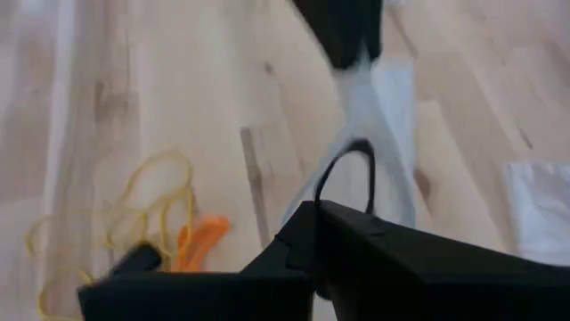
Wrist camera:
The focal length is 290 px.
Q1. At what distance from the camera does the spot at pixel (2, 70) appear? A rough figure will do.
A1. approximately 12 inches

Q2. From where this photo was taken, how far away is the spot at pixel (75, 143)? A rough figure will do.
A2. approximately 10 inches

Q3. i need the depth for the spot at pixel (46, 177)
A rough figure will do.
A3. approximately 10 inches

